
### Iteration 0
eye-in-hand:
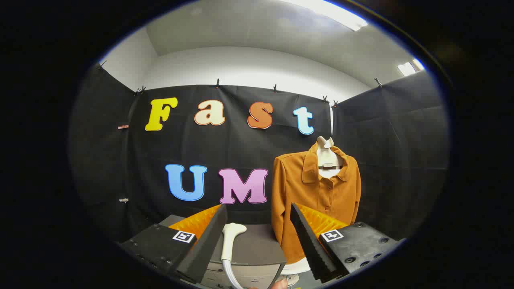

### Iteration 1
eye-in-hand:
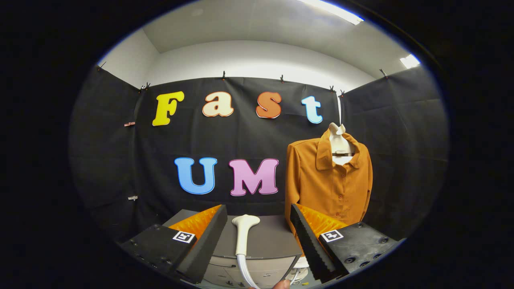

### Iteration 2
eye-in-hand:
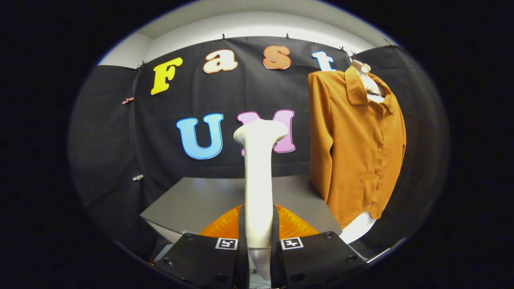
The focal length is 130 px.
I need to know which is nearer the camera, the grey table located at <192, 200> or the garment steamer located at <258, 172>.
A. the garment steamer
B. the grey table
A

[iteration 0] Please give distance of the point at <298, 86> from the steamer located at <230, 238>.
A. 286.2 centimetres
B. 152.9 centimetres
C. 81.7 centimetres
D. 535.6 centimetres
B

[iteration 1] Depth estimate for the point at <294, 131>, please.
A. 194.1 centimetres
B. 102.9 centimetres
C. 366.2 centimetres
B

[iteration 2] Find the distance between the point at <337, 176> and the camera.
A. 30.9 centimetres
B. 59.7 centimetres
A

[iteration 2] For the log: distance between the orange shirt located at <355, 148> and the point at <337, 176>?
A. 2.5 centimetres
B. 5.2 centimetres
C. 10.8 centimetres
C

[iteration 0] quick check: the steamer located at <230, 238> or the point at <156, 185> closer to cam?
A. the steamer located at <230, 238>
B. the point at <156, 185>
A

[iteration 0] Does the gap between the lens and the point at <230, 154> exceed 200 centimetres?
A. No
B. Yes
A

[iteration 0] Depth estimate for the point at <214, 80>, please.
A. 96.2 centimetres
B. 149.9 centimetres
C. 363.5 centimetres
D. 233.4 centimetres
A

